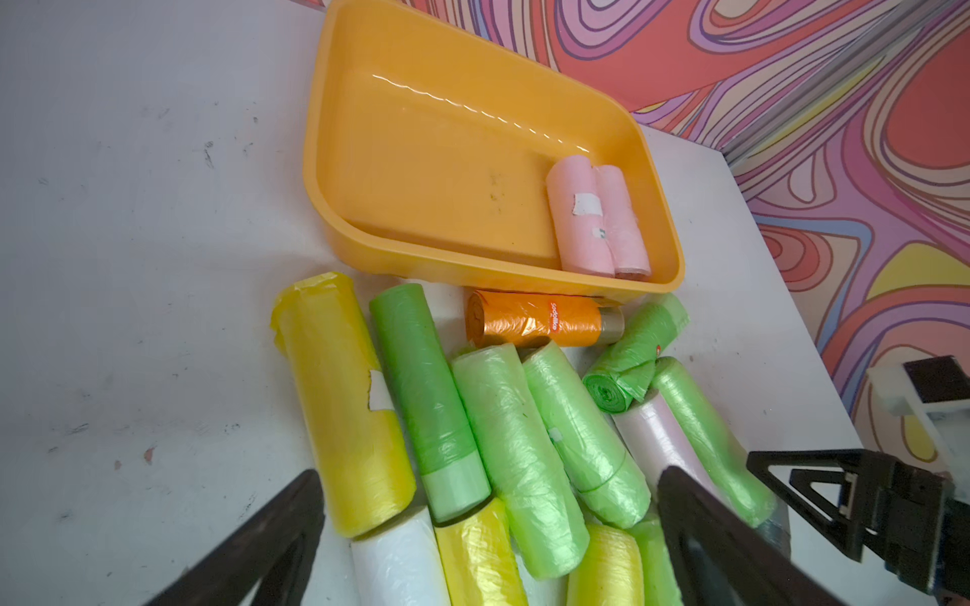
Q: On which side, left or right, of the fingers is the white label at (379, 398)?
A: Left
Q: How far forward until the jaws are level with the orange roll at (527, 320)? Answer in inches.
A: ~7.0 in
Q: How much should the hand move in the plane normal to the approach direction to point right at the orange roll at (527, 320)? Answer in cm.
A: 3.3 cm right / 5.2 cm down
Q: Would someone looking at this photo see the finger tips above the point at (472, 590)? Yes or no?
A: Yes
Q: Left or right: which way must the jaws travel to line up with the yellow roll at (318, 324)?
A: Left
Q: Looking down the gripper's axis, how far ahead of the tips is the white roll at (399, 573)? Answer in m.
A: ~0.038 m
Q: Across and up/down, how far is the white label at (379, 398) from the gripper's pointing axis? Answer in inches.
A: 2.6 in left / 2.2 in down
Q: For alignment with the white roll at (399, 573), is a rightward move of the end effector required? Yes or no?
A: No
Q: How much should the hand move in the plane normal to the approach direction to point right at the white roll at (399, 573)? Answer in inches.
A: 1.9 in left / 4.7 in down
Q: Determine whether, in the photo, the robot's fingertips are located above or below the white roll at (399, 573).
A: Above
